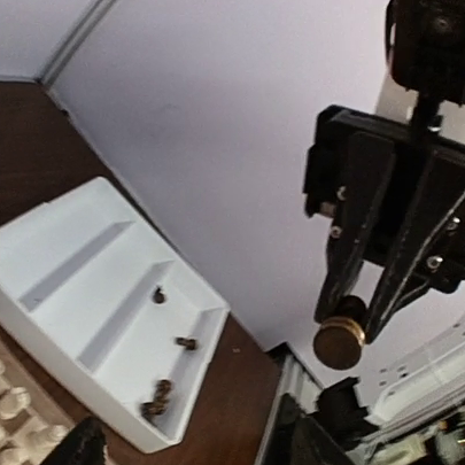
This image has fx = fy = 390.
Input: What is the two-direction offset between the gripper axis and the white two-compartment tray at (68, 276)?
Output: Left: 15.0 cm and down: 13.0 cm.
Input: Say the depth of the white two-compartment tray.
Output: 42.4 cm.
